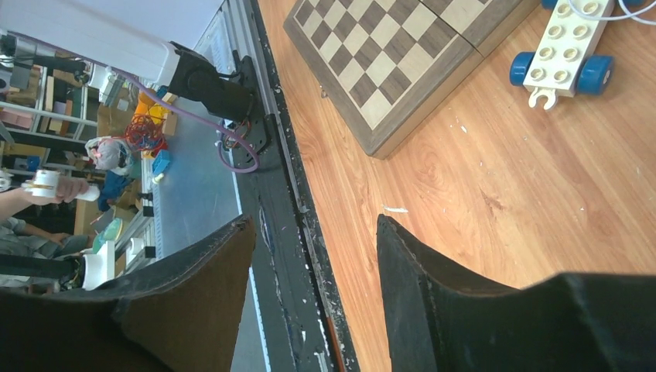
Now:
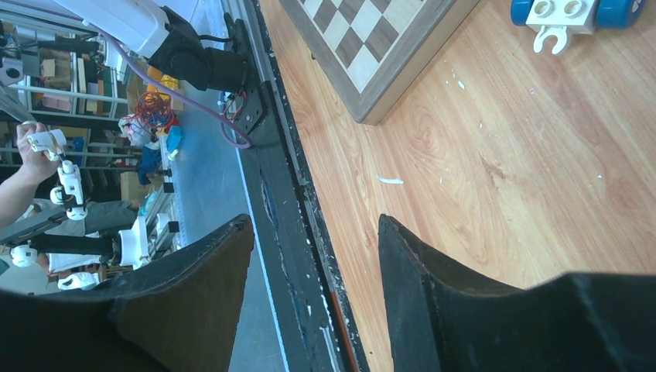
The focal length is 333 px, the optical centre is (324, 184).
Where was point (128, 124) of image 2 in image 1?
[96, 147]
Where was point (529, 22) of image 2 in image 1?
[526, 84]
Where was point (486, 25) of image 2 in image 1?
[486, 83]
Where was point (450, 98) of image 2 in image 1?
[454, 139]
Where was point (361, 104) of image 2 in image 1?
[373, 139]
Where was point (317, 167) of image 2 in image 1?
[321, 196]
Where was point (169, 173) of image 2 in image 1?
[150, 197]
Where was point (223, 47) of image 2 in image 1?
[228, 80]
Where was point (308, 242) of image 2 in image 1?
[306, 267]
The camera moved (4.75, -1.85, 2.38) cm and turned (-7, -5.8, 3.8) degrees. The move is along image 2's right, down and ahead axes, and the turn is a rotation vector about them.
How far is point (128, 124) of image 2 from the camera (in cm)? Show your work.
Match in image 1: (96, 147)
Lens distortion: small
With the camera's turn undone = (96, 147) rotated by (7, 5.8, -3.8) degrees = (136, 122)
Parallax in x = 136 - 128 = 8 px, too small to triangulate
Estimated depth ≈ 284.9 cm
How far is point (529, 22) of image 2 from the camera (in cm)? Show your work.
Match in image 1: (526, 84)
Lens distortion: small
With the camera's turn undone = (526, 84) rotated by (7, 5.8, -3.8) degrees = (578, 12)
Parallax in x = 578 - 529 = 49 px
Pixels from centre = 578 - 324 = 254 px
Depth = (focal length · move right - pixels from centre · move ahead) / parallax = (333 · 4.75 - 254 · 2.38) / 49 = (1581.75 - 604.52) / 49 = 977.23 / 49 = 19.9 cm
